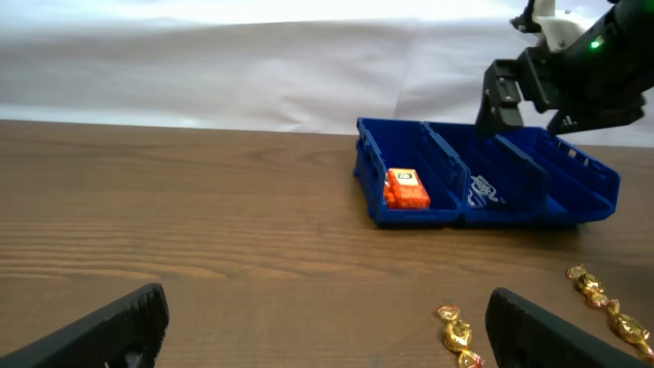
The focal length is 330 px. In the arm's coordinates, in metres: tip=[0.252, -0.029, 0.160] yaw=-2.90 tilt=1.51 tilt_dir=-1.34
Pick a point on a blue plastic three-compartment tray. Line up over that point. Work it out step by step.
Blue plastic three-compartment tray: at (514, 178)
Going straight down, the gripper lands: below the picture
Offset right in the picture ≈ 0.244 m
Offset up in the picture ≈ 0.322 m
Picture right, in the arm's axes = (cos(yaw), sin(yaw)) = (cos(-2.90), sin(-2.90)) = (-0.971, -0.239)
Picture up, in the arm's axes = (-sin(yaw), cos(yaw)) = (0.239, -0.971)
Move = offset right × picture right + offset up × picture up = 0.244 × (-0.971, -0.239) + 0.322 × (0.239, -0.971) = (-0.160, -0.371) m
Target = tip + move = (0.252, -0.029) + (-0.160, -0.371) = (0.092, -0.400) m
Length of the move = √((-0.160)² + (-0.371)²) = 0.404 m
Lined up before moving (within 0.02 m)? 0.404 ≥ 0.02, so no
